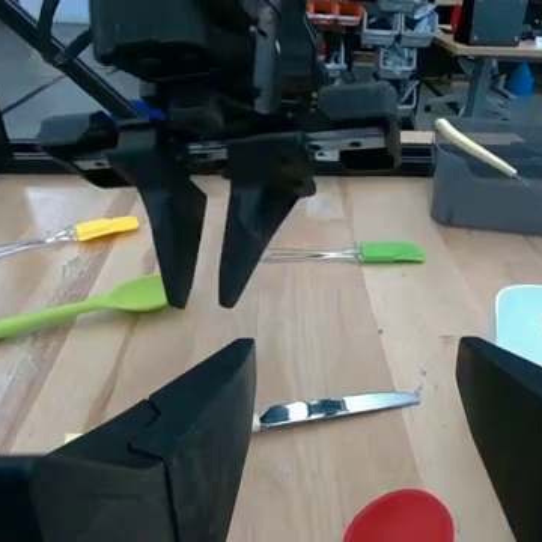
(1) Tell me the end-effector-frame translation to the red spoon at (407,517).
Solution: 3.8 cm right; 14.2 cm down; 8.9 cm forward
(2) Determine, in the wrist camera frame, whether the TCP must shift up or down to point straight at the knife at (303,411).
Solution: down
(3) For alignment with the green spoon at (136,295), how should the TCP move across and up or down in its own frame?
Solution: 14.8 cm left; 9.5 cm down
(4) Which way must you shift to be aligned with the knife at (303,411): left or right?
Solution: left
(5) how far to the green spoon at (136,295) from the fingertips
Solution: around 31.3 cm
